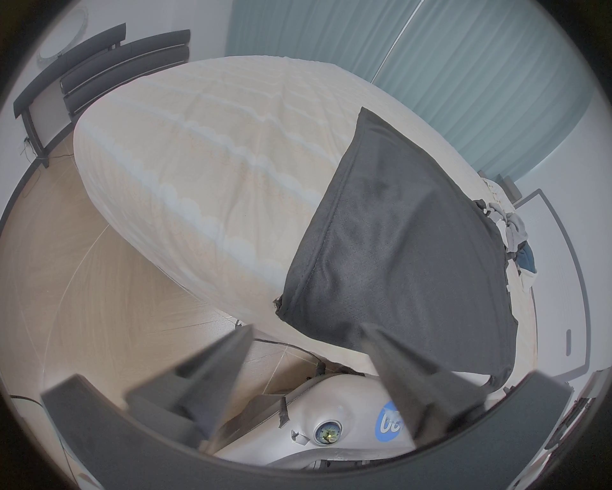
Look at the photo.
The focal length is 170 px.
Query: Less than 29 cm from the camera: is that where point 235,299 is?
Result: Yep
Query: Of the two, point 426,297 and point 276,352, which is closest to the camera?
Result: Point 426,297
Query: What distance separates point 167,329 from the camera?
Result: 35.3 cm
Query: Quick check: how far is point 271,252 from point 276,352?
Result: 44.6 cm
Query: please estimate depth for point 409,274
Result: 13.6 cm
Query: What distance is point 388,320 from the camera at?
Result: 11.6 cm
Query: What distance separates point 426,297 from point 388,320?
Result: 5.4 cm
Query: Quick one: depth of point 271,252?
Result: 11.7 cm
